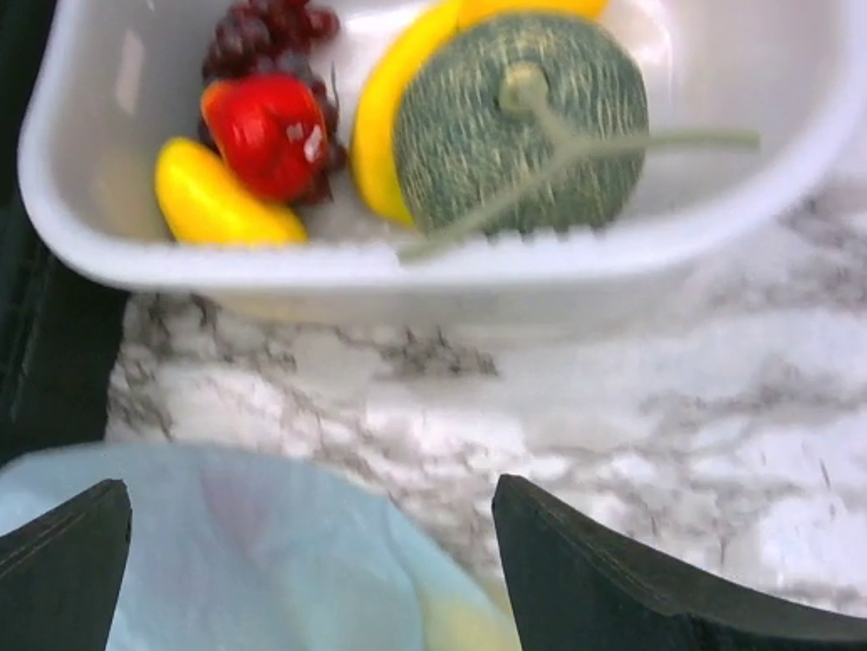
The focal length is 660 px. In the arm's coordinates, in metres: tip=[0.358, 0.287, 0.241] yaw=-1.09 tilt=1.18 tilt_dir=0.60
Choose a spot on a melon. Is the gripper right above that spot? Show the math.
Melon: at (522, 121)
Spot straight below the gripper: (422, 542)
Gap right in the picture: about 0.058 m
Gap up in the picture: about 0.169 m
Picture right, in the arm's axes = (cos(yaw), sin(yaw)) = (cos(-1.09), sin(-1.09)) = (0.462, -0.887)
Picture up, in the arm's axes = (-sin(yaw), cos(yaw)) = (0.887, 0.462)
Move = gap right * picture right + gap up * picture up = 0.058 * (0.462, -0.887) + 0.169 * (0.887, 0.462) = (0.177, 0.027) m
Target = tip + move = (0.358, 0.287) + (0.177, 0.027) = (0.535, 0.314) m
Length of the move = sqrt(0.177^2 + 0.027^2) = 0.179 m
Lined up (within 0.02 m)? 0.179 >= 0.02, so no
